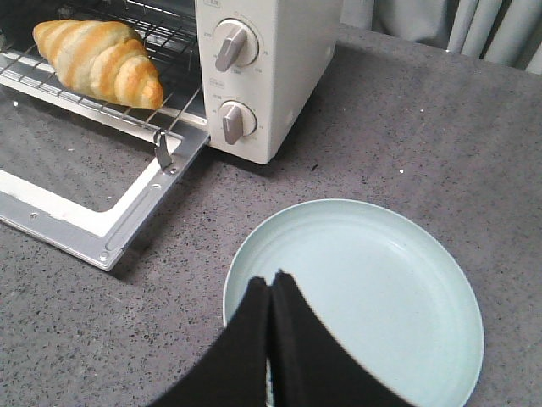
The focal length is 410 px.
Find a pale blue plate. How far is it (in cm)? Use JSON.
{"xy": [388, 292], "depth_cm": 34.8}
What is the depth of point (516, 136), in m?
0.492
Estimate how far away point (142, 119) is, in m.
0.413
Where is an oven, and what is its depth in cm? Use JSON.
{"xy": [240, 64], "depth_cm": 32.1}
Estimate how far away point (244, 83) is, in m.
0.336
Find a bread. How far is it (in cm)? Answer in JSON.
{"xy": [98, 58], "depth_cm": 35.2}
